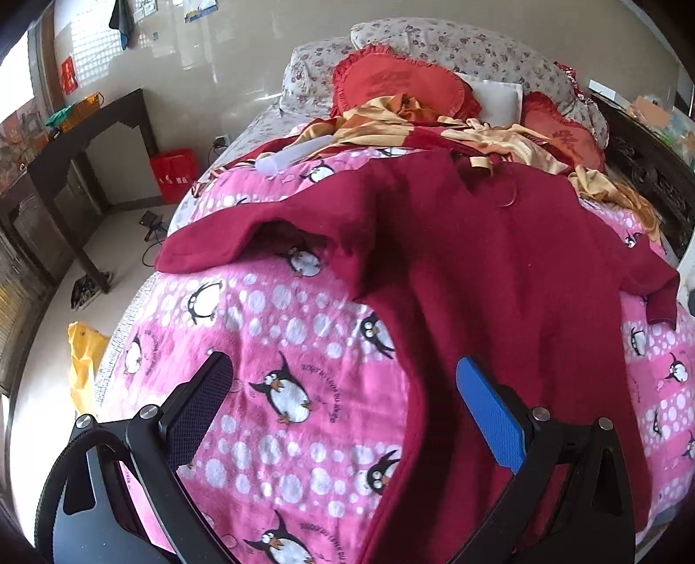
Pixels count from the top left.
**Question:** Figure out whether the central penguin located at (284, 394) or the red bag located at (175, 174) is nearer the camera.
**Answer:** The central penguin, by the look of it.

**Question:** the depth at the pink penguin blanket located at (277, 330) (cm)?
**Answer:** The depth is 23.7 centimetres.

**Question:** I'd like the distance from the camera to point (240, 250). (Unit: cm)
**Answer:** About 25.0 centimetres.

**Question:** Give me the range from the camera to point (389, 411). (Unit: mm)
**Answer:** Depth: 203 millimetres.

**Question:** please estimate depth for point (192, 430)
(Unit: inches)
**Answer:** It's 2.7 inches away.

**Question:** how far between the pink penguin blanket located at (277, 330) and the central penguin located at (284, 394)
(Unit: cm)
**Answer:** approx 6.0 centimetres

